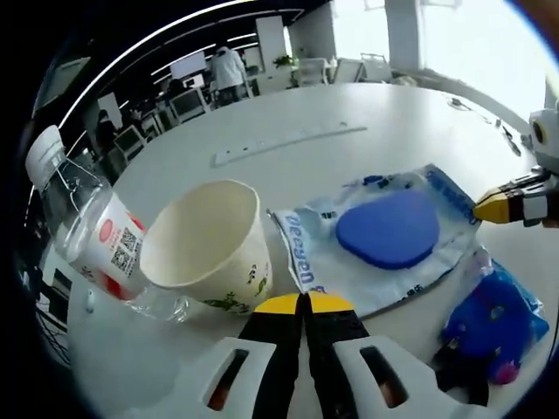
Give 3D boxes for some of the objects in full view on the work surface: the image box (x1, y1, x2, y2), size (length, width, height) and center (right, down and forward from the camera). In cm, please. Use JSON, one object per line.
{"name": "white paper cup", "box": [140, 180, 273, 313], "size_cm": [7.1, 6.6, 7.9], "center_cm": [-3.7, 3.6, 11.5]}

